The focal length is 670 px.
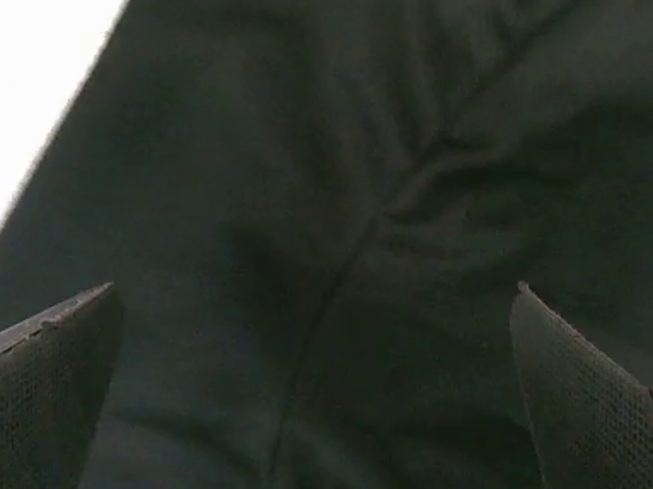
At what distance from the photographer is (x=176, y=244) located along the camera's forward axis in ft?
0.61

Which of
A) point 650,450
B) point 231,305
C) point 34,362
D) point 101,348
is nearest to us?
point 650,450

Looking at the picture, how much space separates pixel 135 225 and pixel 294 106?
5.5 centimetres

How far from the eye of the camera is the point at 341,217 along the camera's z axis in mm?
180

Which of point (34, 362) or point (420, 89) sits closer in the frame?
point (34, 362)

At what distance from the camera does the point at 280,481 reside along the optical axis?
193 millimetres

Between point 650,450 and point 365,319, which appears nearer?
point 650,450

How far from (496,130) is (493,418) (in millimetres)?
78

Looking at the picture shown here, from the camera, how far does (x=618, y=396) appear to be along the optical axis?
3.65 inches

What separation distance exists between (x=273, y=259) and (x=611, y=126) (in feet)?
0.31

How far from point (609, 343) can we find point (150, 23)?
0.14m

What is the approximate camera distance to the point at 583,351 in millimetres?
106

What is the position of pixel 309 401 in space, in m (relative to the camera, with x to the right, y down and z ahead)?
(-0.005, 0.043, 0.188)

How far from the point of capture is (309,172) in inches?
7.01

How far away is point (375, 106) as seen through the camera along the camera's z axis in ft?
0.57

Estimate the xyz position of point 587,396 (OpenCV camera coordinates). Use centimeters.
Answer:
(4.1, 2.4, 10.4)

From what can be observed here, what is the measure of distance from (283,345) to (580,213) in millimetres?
87

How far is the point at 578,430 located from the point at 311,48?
0.371ft

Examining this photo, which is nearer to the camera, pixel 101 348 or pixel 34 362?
pixel 34 362

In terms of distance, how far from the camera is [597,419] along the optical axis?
0.329ft

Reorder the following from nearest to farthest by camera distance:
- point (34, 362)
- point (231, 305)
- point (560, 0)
point (34, 362) → point (560, 0) → point (231, 305)

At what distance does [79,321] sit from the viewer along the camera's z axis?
0.422 feet

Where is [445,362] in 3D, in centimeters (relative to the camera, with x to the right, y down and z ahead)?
(3.2, 3.2, 18.2)
